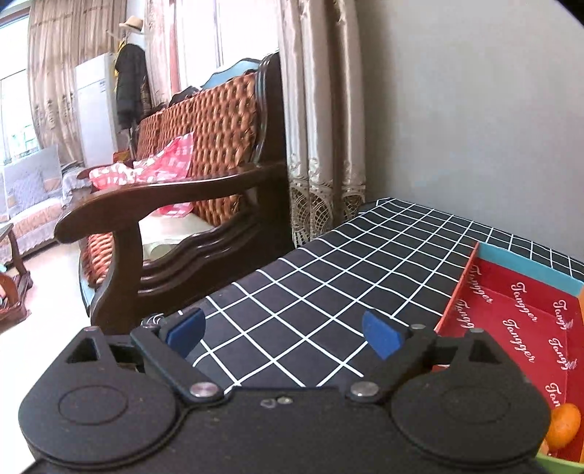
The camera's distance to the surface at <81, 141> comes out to 2060 millimeters.
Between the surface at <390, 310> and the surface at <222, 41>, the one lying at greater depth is the surface at <222, 41>.
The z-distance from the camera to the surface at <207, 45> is 1135 millimeters.
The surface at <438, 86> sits 436 millimeters from the camera.
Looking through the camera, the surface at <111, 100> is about 1989 millimeters away.
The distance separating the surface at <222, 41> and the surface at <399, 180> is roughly 1139 millimeters.
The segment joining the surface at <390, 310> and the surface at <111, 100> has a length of 2959 millimeters.
